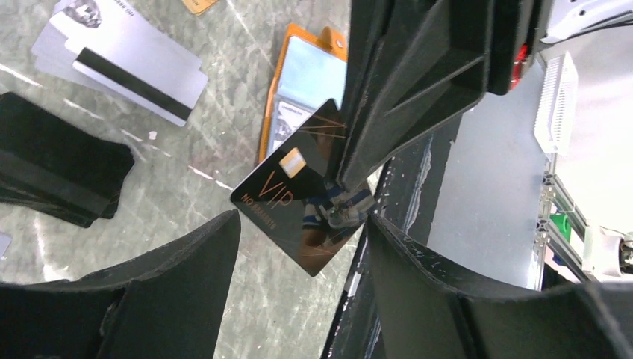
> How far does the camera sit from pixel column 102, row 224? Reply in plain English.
From the viewpoint of this photo, pixel column 102, row 224 is 24.1 centimetres away.
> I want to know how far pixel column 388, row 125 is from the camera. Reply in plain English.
Pixel column 388, row 125 has a depth from the camera of 13.8 centimetres.
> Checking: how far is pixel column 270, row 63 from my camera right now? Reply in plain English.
Pixel column 270, row 63 appears at a camera distance of 33.5 centimetres.
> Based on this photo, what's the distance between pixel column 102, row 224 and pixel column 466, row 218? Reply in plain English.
The estimated distance from pixel column 466, row 218 to pixel column 102, row 224 is 51.8 centimetres.
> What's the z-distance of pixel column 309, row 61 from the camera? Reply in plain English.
Pixel column 309, row 61 is at a depth of 33.9 centimetres.
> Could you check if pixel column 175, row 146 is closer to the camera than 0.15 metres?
no
